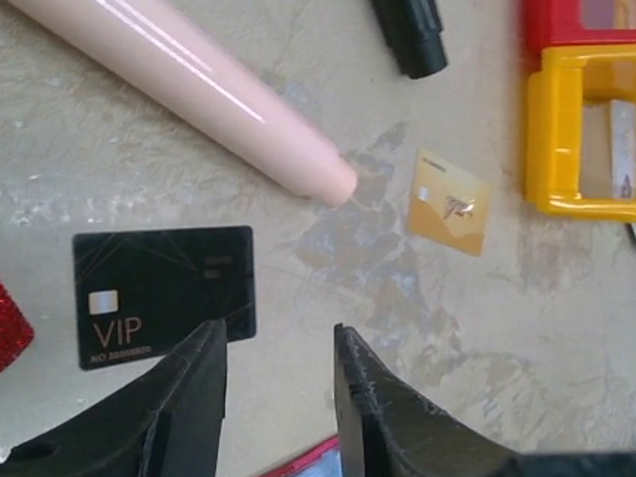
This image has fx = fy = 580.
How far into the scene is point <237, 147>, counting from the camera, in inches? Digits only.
9.9
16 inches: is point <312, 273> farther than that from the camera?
No
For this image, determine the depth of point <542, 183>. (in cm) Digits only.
41.9
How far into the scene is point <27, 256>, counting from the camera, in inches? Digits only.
8.1
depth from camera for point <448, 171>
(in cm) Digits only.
38.2
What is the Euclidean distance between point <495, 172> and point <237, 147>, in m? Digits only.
0.238
